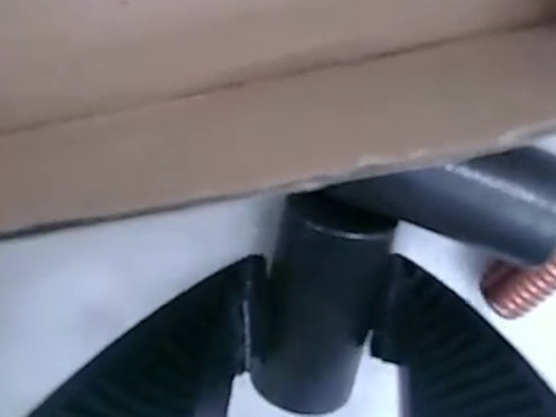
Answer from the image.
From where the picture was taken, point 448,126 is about 79 millimeters away.
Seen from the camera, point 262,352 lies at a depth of 125 millimeters.
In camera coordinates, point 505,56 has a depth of 96 millimeters.
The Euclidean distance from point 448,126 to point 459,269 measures 56 millimeters.
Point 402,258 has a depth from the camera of 122 millimeters.
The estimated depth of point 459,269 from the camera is 130 millimeters.
